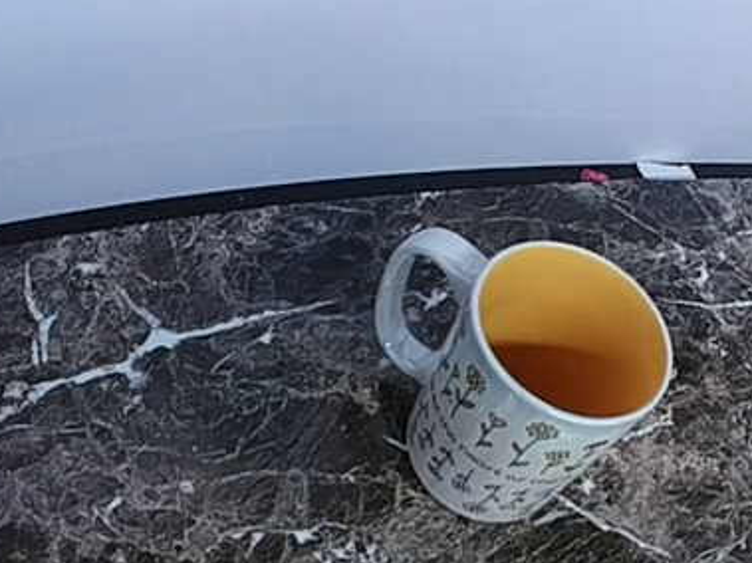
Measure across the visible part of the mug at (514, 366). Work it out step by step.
True span ≈ 12.2 cm
Edge pixels: (405, 243), (596, 458)
Span in pixels = √((596 - 405)² + (458 - 243)²) = 288 px
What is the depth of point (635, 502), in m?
0.37
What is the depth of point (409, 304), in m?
0.40
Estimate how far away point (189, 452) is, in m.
0.31
